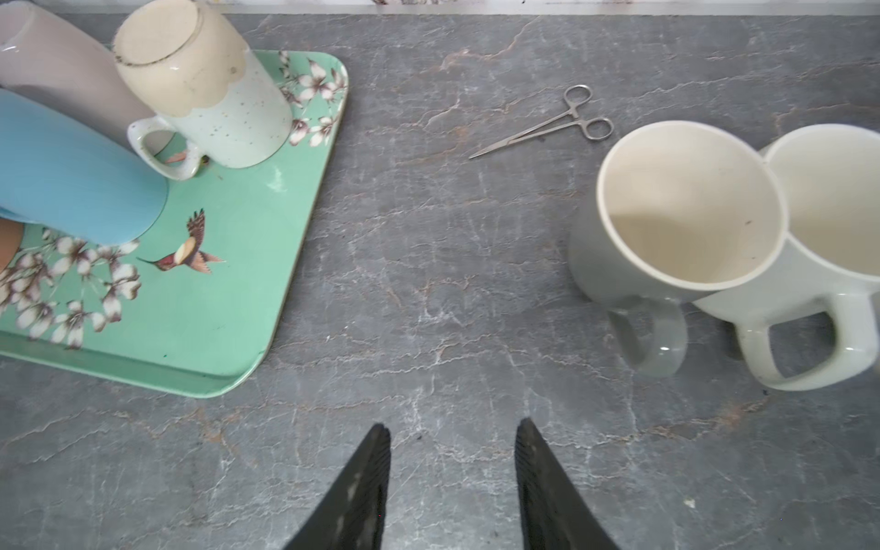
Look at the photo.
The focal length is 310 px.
> Is the mug near 683,220 outside the sphere of radius 100 millimeters centered on the gripper fingertips? Answer yes or no.
Yes.
> In terms of the image's left and right, which way does the tray near 160,323 go to reach the handle near 658,358?
Right.
> The tray near 160,323 is the goal; which way does the handle near 658,358 move relative to the camera: farther or closer?
Farther.
> With the tray near 160,323 as the fixed target, is the mug near 683,220 moved down or up in the image?
Down.
> Relative to the photo, should the handle near 658,358 be pushed down or up so it arrives at the mug near 683,220?
Up.
